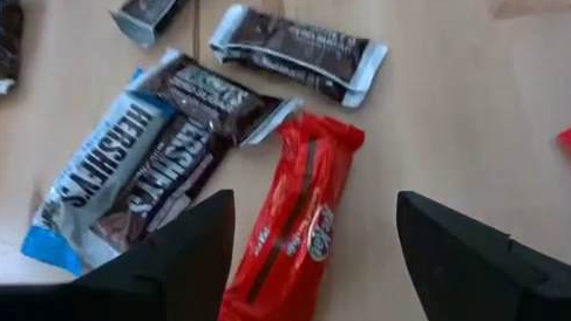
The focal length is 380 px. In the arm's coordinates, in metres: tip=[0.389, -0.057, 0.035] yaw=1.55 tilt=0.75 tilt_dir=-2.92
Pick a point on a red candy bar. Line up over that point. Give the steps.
Red candy bar: pixel (272, 291)
Where the gripper would land: (326, 219)
Error right in the picture ~ -0.019 m
Error up in the picture ~ -0.022 m
Picture right, in the arm's axes = (cos(yaw), sin(yaw)) = (cos(1.55), sin(1.55)) = (0.021, 1.000)
Picture up, in the arm's axes = (-sin(yaw), cos(yaw)) = (-1.000, 0.021)
Move = error right * picture right + error up * picture up = -0.019 * (0.021, 1.000) + (-0.022) * (-1.000, 0.021) = (0.022, -0.019) m
New position = tip + move = (0.389, -0.057) + (0.022, -0.019) = (0.411, -0.076) m
Length of the move = sqrt(0.022**2 + (-0.019)**2) = 0.029 m
Already lined up (within 0.02 m)? 0.029 >= 0.02, so no
